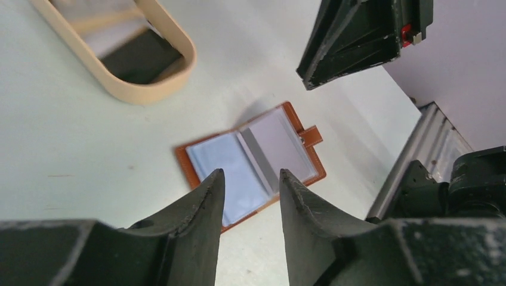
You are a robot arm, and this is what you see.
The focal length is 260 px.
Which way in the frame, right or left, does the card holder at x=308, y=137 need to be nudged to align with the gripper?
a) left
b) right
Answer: a)
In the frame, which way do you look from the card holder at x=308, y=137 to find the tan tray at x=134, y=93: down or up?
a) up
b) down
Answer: a)
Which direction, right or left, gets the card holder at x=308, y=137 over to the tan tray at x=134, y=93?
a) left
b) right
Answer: a)
